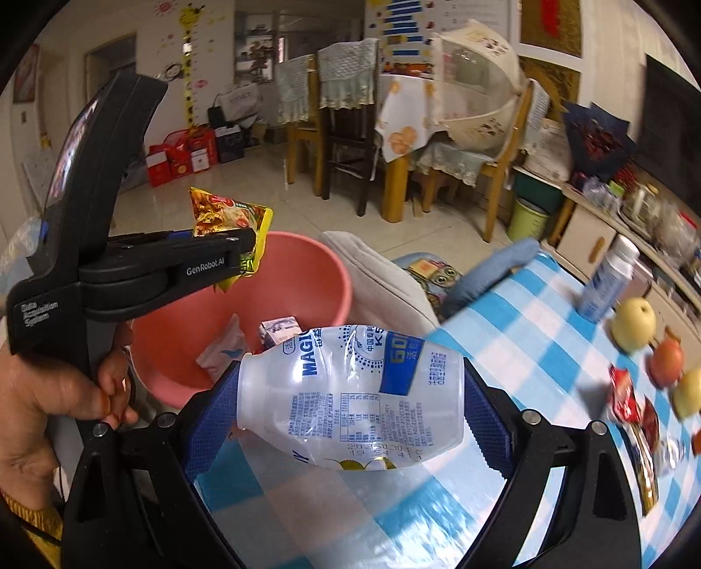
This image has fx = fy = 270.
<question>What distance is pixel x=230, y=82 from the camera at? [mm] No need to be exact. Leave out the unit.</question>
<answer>2139</answer>
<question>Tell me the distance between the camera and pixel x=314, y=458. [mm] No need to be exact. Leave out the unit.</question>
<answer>87</answer>
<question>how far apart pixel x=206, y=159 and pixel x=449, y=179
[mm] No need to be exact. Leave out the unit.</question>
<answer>2341</answer>
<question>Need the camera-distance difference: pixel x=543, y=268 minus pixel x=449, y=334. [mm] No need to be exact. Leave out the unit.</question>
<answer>112</answer>
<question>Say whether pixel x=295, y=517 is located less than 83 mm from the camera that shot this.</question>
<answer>No</answer>
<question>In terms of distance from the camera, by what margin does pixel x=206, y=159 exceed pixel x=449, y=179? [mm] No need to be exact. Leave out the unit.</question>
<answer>684</answer>
